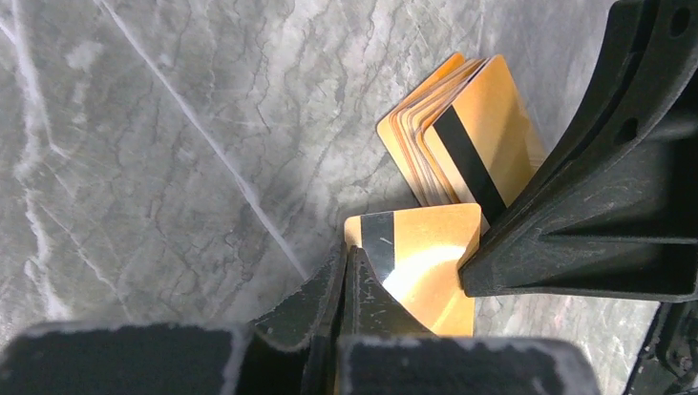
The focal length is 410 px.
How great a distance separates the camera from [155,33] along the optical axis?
114 millimetres

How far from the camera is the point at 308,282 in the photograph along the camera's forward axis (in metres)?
0.105

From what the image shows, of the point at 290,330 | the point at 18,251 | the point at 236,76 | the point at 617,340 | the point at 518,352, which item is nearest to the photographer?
the point at 518,352

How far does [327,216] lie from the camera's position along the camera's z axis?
0.149m

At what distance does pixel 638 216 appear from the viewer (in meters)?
0.141

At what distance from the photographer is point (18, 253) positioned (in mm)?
105

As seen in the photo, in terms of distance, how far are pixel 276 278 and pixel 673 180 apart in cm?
13.8

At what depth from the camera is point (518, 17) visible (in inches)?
7.44

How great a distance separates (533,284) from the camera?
15.7 centimetres

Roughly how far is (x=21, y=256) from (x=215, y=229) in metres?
0.047

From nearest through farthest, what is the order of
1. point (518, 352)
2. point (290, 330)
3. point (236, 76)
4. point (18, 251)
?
1. point (518, 352)
2. point (290, 330)
3. point (18, 251)
4. point (236, 76)

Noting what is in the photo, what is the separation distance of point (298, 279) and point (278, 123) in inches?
2.13

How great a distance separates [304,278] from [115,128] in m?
0.075

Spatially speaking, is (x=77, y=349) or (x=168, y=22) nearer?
(x=77, y=349)

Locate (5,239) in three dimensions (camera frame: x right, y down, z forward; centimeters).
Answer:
(-8.4, 1.0, 10.3)

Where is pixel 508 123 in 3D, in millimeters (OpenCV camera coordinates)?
(69, -32, 174)

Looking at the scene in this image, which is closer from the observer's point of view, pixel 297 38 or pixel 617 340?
pixel 297 38

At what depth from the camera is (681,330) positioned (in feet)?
1.055

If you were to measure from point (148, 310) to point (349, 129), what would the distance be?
8.7 cm

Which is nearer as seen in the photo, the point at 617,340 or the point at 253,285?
the point at 253,285

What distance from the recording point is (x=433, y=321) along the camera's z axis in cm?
16.9

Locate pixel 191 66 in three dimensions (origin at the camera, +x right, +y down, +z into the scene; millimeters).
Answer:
(-45, -37, 120)

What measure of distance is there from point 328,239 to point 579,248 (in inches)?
3.67
